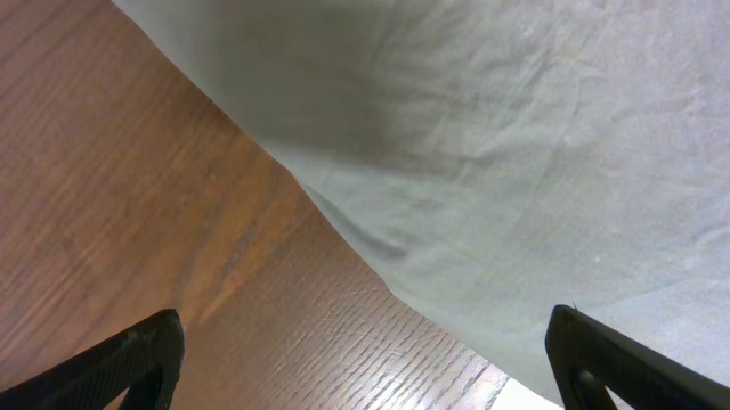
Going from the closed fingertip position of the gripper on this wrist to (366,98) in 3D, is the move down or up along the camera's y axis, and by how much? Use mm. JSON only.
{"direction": "up", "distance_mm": 88}

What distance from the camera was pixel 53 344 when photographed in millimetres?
248

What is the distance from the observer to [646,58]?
18.8 cm

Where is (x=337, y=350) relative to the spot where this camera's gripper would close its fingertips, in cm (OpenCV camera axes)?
(-1.5, 5.8, 13.8)

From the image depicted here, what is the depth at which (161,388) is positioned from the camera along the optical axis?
8.9 centimetres

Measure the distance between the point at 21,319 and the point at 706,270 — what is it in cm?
41.4

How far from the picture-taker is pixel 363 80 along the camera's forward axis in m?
0.186

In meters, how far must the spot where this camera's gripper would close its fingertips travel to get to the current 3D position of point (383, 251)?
0.101

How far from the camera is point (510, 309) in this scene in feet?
0.634

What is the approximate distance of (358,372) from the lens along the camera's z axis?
0.231 metres

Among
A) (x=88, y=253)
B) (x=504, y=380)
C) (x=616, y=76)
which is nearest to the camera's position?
(x=616, y=76)

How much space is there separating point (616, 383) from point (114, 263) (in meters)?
0.274

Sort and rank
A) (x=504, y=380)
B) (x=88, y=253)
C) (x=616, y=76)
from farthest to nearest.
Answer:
(x=88, y=253), (x=504, y=380), (x=616, y=76)

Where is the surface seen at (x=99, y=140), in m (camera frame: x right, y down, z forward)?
(-0.172, -0.041, 0.241)

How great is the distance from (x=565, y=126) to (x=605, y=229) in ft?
0.185

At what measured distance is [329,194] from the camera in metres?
0.198

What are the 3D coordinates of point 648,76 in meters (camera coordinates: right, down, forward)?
(0.147, -0.065, 0.188)

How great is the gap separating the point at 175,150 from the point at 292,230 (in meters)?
0.092

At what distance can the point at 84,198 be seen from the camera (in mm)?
243

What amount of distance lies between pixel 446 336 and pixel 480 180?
102 millimetres

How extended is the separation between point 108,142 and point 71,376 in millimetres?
220

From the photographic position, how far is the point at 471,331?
0.200m

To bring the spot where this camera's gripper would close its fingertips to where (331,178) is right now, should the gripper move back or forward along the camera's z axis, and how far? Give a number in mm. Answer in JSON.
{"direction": "forward", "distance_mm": 100}

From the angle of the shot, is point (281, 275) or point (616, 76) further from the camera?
point (281, 275)

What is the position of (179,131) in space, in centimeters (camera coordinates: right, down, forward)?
(-11.7, -4.6, 23.8)

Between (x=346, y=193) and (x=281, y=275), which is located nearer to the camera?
(x=346, y=193)
